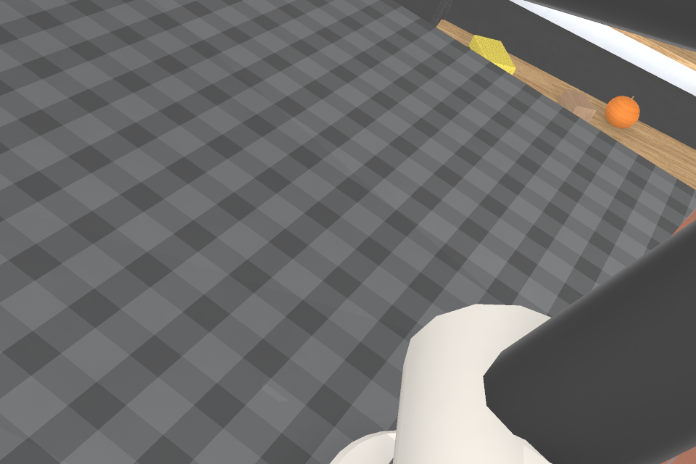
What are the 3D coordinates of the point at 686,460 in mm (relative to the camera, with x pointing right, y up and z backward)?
(192, -130, -461)

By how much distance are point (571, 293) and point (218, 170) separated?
0.315m

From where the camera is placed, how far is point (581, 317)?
32.9cm

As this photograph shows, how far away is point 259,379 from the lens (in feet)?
1.682

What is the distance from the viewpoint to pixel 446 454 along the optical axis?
1.113ft

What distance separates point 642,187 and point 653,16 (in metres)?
0.683

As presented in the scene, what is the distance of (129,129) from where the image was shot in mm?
642

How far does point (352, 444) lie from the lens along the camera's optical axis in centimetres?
46.3

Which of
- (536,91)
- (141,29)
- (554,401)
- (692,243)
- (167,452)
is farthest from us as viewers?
(536,91)

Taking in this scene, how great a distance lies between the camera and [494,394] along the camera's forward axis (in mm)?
350

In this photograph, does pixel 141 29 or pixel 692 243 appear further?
pixel 141 29

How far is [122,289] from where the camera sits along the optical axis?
525mm

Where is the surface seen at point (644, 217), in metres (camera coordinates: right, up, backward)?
(0.304, 0.014, -0.829)

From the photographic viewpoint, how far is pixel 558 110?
93.4 centimetres

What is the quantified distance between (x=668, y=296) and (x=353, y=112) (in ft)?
1.680

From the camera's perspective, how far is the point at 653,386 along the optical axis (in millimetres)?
300

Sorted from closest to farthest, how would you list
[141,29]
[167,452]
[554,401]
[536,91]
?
[554,401] → [167,452] → [141,29] → [536,91]

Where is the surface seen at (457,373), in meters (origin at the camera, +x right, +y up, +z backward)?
(0.050, -0.065, -0.371)

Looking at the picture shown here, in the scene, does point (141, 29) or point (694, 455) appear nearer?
point (694, 455)

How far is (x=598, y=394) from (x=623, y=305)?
36 mm

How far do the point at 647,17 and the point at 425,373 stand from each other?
0.206 m

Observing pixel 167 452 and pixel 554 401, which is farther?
pixel 167 452

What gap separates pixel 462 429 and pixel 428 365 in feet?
0.159
